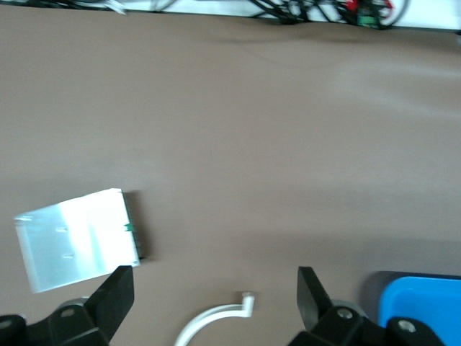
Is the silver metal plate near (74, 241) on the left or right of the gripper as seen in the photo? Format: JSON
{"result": "left"}
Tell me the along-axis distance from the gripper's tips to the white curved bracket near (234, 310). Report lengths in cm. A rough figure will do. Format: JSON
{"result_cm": 18}
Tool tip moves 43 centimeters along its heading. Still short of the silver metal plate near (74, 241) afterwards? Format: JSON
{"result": false}
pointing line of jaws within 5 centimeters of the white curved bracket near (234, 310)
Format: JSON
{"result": false}
